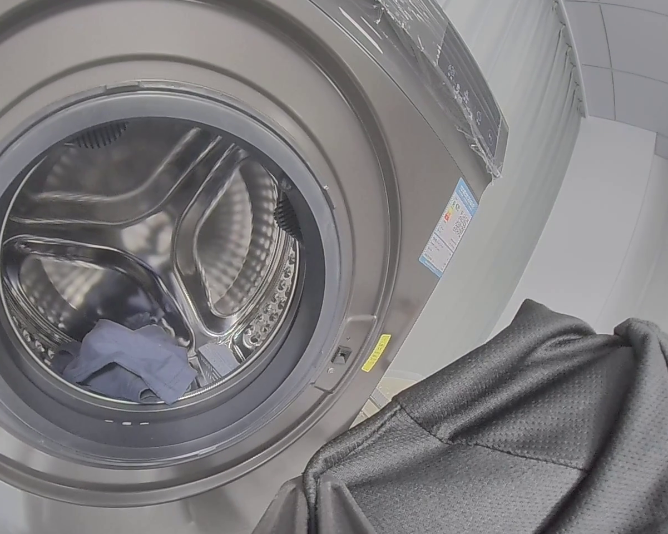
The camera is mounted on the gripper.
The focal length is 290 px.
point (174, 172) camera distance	15.7 inches
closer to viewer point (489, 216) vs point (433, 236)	point (433, 236)
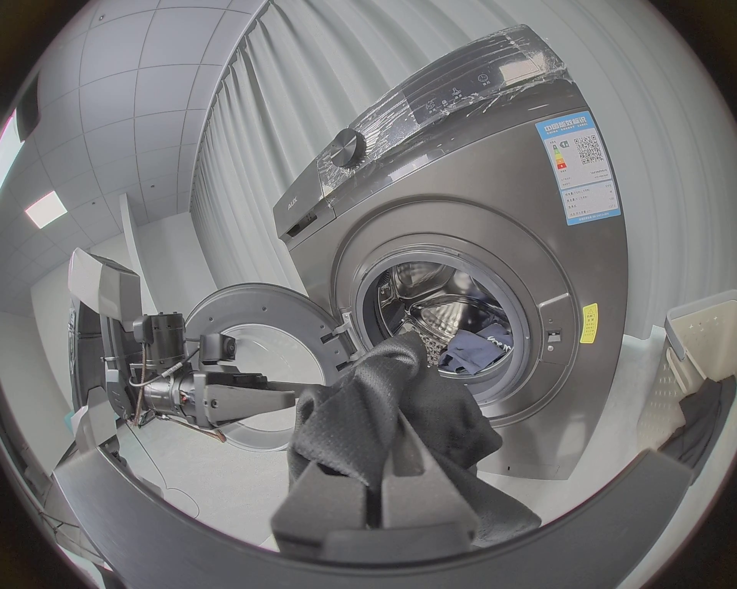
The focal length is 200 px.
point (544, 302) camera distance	7.8 inches
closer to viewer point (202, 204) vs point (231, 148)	point (231, 148)
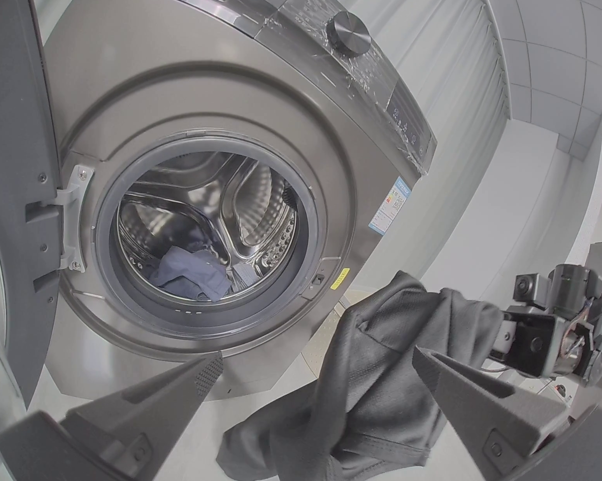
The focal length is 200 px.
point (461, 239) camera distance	77.4 inches
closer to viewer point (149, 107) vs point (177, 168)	point (149, 107)
